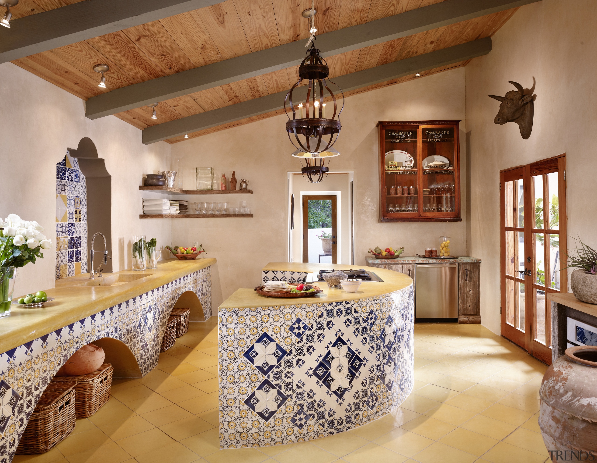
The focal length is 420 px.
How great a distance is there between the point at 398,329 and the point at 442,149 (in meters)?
3.84

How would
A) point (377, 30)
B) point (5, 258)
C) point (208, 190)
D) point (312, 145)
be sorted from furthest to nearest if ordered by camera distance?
point (208, 190)
point (377, 30)
point (312, 145)
point (5, 258)

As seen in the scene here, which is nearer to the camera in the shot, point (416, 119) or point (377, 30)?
point (377, 30)

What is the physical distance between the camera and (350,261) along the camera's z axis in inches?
290

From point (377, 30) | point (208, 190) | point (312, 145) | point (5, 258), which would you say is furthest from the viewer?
point (208, 190)

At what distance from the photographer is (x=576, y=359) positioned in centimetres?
206

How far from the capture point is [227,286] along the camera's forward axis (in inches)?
254

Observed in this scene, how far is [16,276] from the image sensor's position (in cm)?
246

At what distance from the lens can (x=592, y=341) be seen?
2.68 meters

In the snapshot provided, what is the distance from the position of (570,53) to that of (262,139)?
4.02 meters

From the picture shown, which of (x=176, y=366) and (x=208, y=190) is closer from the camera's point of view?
(x=176, y=366)

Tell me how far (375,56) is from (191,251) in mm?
3540

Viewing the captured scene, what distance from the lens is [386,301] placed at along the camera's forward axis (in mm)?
3037

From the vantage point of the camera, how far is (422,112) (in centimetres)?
632

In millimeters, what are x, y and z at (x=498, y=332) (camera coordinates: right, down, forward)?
(2526, 1279, 5305)

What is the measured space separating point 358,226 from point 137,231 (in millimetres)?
3162

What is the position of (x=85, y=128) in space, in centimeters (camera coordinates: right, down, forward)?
(-200, -96, 394)

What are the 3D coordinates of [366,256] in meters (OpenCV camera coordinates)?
(1.02, 0.38, 6.26)

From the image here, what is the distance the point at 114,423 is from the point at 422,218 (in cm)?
467

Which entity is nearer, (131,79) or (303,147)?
(303,147)

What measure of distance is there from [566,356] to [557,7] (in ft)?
10.9

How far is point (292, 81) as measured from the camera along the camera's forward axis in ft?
16.8

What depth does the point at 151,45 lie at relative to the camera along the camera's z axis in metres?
3.31
